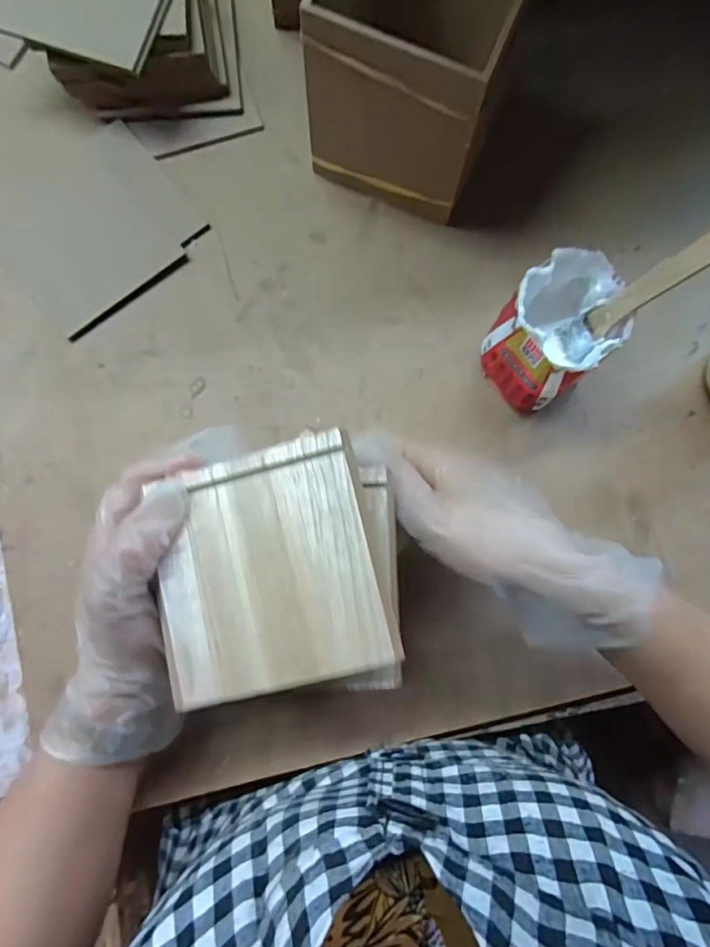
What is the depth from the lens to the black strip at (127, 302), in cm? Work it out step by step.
Edges: (68, 341), (189, 256)
Actual span parallel to the image plane ≈ 10.8 cm
Apparent span = √((189 - 68)² + (341 - 256)²) = 148 px
Focal length ≈ 480 px
Distance = focal length × actual span / apparent span = 480 × 10.8 / 148 = 35.0 cm
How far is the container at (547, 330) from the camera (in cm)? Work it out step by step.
Edges: (486, 378), (615, 271)
Actual span parallel to the image plane ≈ 11.0 cm
Apparent span = √((615 - 486)² + (378 - 271)²) = 168 px
Distance = focal length × actual span / apparent span = 480 × 11.0 / 168 = 31.4 cm
